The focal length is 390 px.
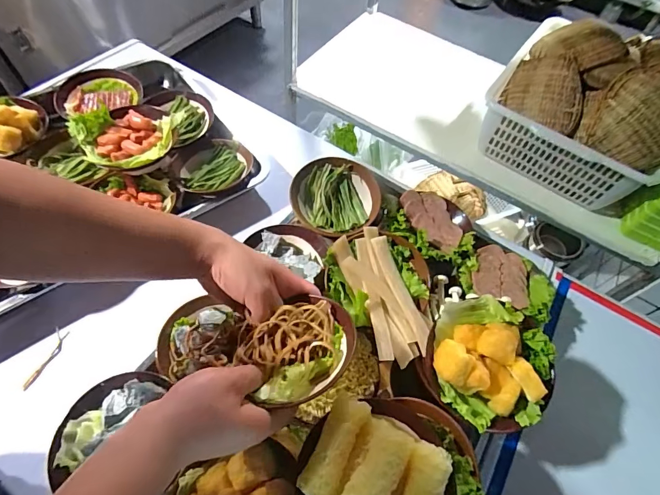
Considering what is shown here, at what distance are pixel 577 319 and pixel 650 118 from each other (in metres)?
0.425

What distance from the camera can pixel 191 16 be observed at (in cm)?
197.8

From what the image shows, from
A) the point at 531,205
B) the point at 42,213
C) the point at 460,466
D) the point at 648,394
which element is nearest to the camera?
the point at 42,213

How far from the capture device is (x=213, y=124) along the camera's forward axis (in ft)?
2.313

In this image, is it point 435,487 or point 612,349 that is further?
point 612,349

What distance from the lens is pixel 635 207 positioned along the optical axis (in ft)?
2.840

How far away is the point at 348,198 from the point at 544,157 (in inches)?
21.09

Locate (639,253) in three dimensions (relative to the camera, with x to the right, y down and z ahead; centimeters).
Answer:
(69.1, 1.4, 87.1)

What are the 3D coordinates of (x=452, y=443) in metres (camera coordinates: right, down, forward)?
(0.121, 0.194, 0.385)

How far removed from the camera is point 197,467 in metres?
0.386

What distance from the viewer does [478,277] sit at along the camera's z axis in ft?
1.859

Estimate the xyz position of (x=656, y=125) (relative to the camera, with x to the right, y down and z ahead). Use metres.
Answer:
(0.605, -0.226, 0.722)

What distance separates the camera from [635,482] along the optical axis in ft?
1.626

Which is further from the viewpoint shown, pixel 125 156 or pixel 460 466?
pixel 125 156

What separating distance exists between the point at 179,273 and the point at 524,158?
0.822 m

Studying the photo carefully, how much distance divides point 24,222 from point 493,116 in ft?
2.840

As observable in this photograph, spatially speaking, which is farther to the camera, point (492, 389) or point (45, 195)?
point (492, 389)

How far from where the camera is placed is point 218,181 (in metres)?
0.632

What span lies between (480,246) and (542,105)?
0.448 m

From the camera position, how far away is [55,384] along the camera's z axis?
0.496 m

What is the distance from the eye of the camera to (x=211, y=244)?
407 millimetres

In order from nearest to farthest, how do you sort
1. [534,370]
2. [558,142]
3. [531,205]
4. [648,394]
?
[534,370] < [648,394] < [558,142] < [531,205]

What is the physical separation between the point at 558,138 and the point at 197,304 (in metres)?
0.780
